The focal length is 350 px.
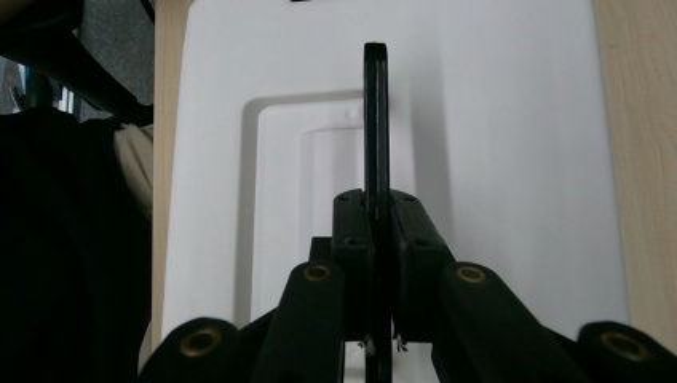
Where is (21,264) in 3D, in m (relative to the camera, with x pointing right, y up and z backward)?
(-0.295, -0.068, -0.322)

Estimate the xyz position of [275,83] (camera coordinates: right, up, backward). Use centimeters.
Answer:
(-2.8, 4.8, -15.5)

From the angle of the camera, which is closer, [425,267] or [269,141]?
[425,267]

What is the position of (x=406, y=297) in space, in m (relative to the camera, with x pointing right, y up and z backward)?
(0.014, -0.022, -0.072)

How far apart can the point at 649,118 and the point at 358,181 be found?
25.5cm

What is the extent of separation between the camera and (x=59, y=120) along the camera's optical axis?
424mm

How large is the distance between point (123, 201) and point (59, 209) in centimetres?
5.8

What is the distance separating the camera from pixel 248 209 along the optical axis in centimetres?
15.0

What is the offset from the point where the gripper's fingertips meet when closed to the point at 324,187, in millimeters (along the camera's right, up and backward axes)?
(-14, 8, -28)

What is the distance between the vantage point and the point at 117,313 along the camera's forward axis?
1.166 feet

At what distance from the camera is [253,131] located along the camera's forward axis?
0.520 feet

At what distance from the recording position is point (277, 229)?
145mm

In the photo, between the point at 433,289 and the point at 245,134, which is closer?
the point at 433,289

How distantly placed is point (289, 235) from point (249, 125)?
0.180 feet

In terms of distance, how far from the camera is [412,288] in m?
0.072

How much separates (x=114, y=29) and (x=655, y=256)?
1463mm

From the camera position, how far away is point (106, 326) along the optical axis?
35.0 cm

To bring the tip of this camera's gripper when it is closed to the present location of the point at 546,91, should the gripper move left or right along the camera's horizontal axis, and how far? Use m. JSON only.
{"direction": "right", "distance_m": 0.064}

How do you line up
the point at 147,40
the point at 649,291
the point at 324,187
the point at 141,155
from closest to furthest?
the point at 324,187 → the point at 649,291 → the point at 141,155 → the point at 147,40

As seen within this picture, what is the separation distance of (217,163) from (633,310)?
0.291 meters

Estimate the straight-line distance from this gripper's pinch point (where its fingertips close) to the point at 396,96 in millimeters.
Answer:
53

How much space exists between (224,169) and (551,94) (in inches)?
5.16

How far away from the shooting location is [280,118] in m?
0.157

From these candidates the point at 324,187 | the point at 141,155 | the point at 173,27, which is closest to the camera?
the point at 324,187

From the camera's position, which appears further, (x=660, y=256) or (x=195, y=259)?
(x=660, y=256)

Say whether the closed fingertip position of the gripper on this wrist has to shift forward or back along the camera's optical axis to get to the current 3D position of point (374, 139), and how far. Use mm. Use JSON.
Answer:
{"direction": "back", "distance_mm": 22}

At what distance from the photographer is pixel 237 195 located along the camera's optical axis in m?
0.151
